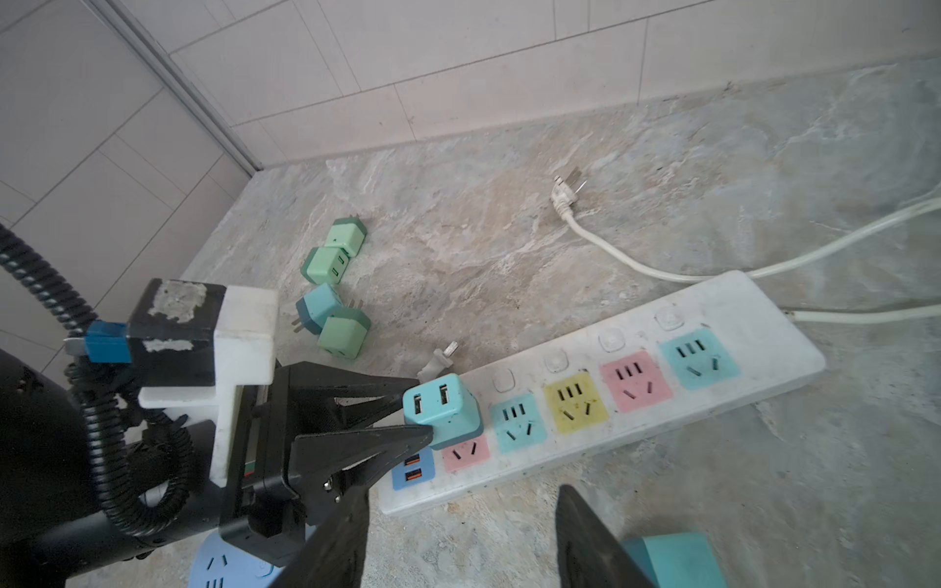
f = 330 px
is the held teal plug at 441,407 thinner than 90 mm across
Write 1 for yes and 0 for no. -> 1
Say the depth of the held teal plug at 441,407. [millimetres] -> Depth: 205 mm.
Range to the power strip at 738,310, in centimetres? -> Roughly 22.9 cm from the viewpoint.
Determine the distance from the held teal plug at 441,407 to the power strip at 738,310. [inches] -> Roughly 8.4 in.
